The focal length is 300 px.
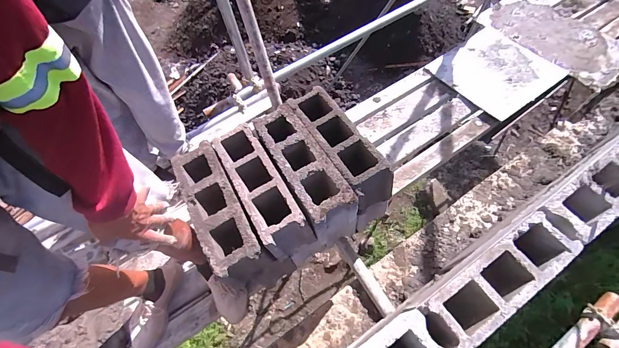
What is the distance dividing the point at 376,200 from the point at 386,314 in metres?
0.436

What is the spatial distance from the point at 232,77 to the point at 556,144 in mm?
1769

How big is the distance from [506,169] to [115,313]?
1758 mm

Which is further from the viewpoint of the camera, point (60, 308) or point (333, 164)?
point (333, 164)

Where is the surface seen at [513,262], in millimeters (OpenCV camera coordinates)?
(505, 220, 744)

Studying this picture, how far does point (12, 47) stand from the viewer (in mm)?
269

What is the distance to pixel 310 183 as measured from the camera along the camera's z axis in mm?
847

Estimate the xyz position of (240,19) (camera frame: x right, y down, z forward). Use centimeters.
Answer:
(-29.5, -65.8, 127.5)

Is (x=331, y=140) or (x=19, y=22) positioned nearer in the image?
(x=19, y=22)

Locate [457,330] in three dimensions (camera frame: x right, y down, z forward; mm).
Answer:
(330, 350, 672)

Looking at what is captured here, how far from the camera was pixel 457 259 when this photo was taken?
1187 millimetres

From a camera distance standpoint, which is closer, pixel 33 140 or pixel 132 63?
pixel 33 140

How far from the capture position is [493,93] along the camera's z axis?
4.863 ft

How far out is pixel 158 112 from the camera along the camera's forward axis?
1.086 meters

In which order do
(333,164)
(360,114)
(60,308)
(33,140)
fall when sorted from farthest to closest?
1. (360,114)
2. (333,164)
3. (60,308)
4. (33,140)

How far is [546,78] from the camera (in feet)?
5.041

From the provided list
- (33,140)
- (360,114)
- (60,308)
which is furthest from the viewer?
(360,114)

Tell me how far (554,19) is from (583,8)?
299 millimetres

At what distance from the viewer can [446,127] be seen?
1417 mm

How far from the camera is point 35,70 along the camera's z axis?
0.289 meters

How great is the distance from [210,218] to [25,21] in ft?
2.012

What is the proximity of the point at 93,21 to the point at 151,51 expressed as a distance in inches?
8.83

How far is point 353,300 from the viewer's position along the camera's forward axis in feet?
3.799
